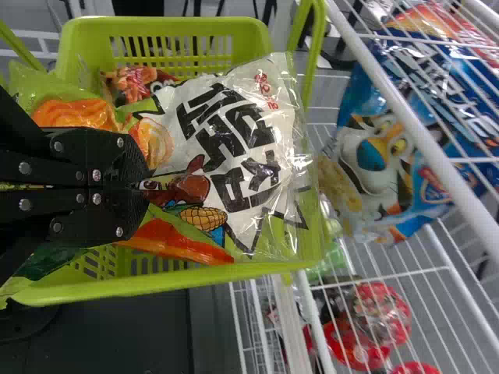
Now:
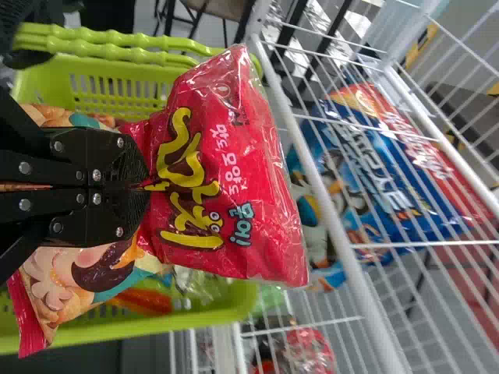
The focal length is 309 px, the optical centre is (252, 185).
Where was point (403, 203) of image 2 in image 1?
[492, 129]
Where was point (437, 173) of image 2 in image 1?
out of view
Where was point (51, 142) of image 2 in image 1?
on the gripper
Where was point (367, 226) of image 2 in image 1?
hidden
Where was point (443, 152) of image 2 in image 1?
out of view
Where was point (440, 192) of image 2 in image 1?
out of view
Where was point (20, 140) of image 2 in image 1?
on the gripper
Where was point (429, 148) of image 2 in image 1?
out of view
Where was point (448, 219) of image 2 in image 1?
out of view
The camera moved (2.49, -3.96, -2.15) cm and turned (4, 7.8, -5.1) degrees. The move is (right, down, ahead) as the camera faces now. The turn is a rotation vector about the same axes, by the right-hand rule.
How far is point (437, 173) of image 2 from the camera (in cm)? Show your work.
In image 1: out of view, so can't triangulate
Depth by eye ≈ 40.5 cm
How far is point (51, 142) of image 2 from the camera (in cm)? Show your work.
In image 1: it moves with the camera, so can't triangulate
Depth by eye ≈ 11.3 cm
